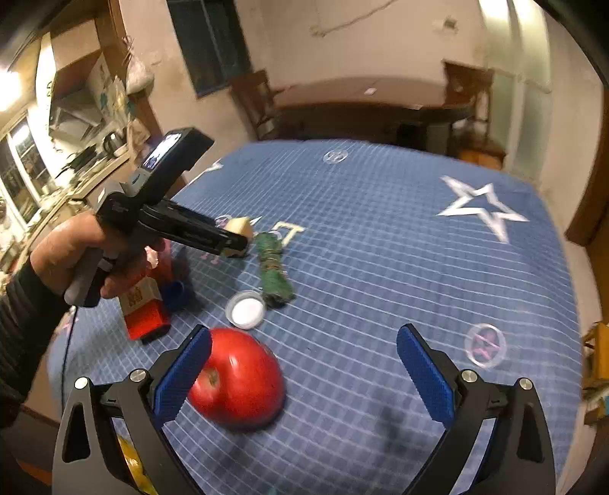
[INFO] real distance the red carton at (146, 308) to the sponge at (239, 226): 149 mm
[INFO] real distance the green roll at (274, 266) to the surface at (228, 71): 1906 mm
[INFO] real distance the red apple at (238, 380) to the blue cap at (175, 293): 168 mm
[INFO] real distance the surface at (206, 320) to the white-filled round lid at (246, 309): 47 mm
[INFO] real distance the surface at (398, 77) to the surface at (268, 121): 1100 mm
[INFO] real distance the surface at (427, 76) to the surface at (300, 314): 1939 mm
